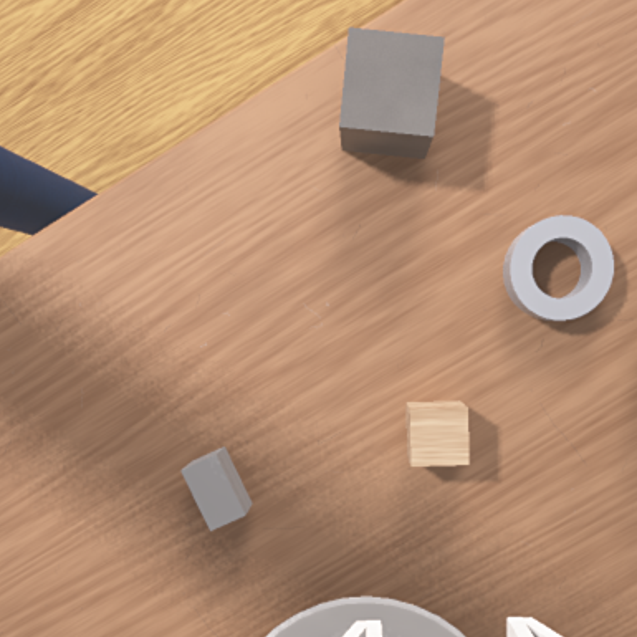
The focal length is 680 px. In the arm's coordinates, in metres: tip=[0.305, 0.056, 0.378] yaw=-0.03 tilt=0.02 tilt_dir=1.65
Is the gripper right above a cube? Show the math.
Cube: pixel (391, 93)
Where the gripper would land: (384, 411)
Offset right in the picture: about 0.004 m
Offset up in the picture: about 0.159 m
Picture right, in the arm's axes = (cos(yaw), sin(yaw)) = (cos(-0.03), sin(-0.03)) = (1.000, -0.030)
Picture up, in the arm's axes = (-sin(yaw), cos(yaw)) = (0.030, 1.000)
Move = offset right * picture right + offset up * picture up = 0.004 * (1.000, -0.030) + 0.159 * (0.030, 1.000) = (0.009, 0.159) m
Target = tip + move = (0.305, 0.056) + (0.009, 0.159) = (0.314, 0.215) m
Distance to move = sqrt(0.009^2 + 0.159^2) = 0.159 m
Lined up (within 0.02 m)? 0.159 >= 0.02, so no
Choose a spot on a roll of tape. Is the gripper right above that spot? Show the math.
Roll of tape: pixel (586, 253)
Where the gripper would land: (384, 411)
Offset right in the picture: about 0.109 m
Offset up in the picture: about 0.083 m
Picture right, in the arm's axes = (cos(yaw), sin(yaw)) = (cos(-0.03), sin(-0.03)) = (1.000, -0.030)
Picture up, in the arm's axes = (-sin(yaw), cos(yaw)) = (0.030, 1.000)
Move = offset right * picture right + offset up * picture up = 0.109 * (1.000, -0.030) + 0.083 * (0.030, 1.000) = (0.111, 0.080) m
Target = tip + move = (0.305, 0.056) + (0.111, 0.080) = (0.416, 0.136) m
Distance to move = sqrt(0.111^2 + 0.080^2) = 0.137 m
Lined up (within 0.02 m)? 0.137 >= 0.02, so no
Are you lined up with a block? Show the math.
Block: pixel (437, 434)
Where the gripper would land: (384, 411)
Offset right in the picture: about 0.026 m
Offset up in the picture: about -0.009 m
Picture right, in the arm's axes = (cos(yaw), sin(yaw)) = (cos(-0.03), sin(-0.03)) = (1.000, -0.030)
Picture up, in the arm's axes = (-sin(yaw), cos(yaw)) = (0.030, 1.000)
Move = offset right * picture right + offset up * picture up = 0.026 * (1.000, -0.030) + (-0.009) * (0.030, 1.000) = (0.026, -0.010) m
Target = tip + move = (0.305, 0.056) + (0.026, -0.010) = (0.331, 0.046) m
Distance to move = sqrt(0.026^2 + (-0.010)^2) = 0.028 m
Lined up (within 0.02 m)? 0.028 >= 0.02, so no
